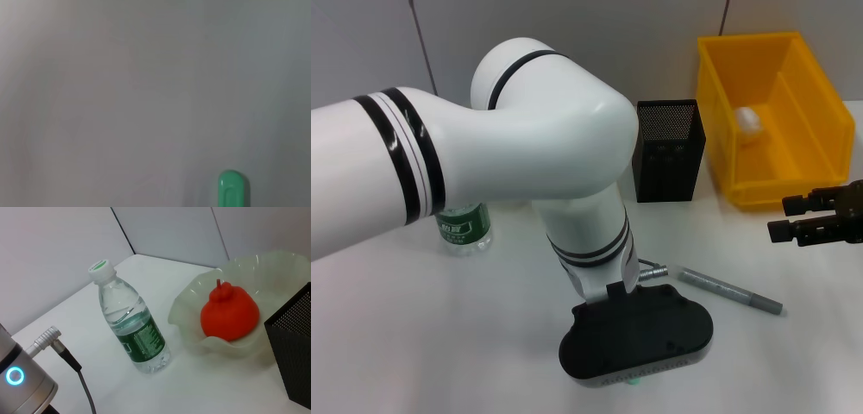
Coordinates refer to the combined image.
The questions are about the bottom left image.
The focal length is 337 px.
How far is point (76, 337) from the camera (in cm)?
69.6
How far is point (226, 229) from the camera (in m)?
0.591
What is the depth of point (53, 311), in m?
0.860
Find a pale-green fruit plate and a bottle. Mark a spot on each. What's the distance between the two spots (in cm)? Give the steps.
Pale-green fruit plate: pixel (298, 269), depth ≈ 47.8 cm
Bottle: pixel (131, 327), depth ≈ 45.3 cm
Offset in the image plane ≈ 24.6 cm
Depth offset = 47.8 - 45.3 = 2.5 cm
Straight-line distance = √(offset in the image plane² + depth offset²) = √(24.6² + 2.5²) = 24.7 cm
